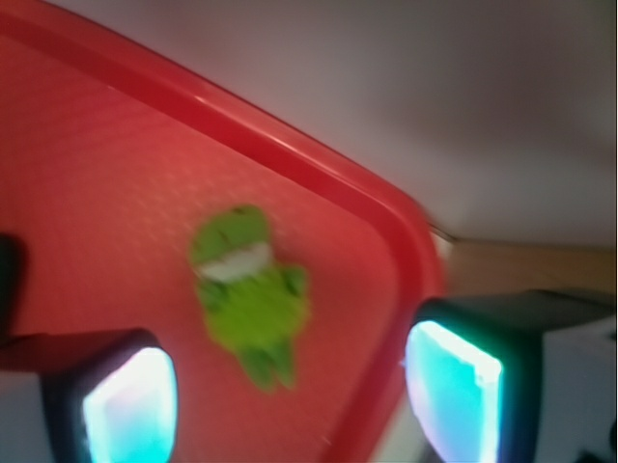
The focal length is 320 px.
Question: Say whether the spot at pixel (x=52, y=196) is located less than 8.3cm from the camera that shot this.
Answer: nope

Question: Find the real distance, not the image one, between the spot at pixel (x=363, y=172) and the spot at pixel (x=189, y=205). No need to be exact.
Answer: 8cm

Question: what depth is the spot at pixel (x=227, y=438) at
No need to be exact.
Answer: 16cm

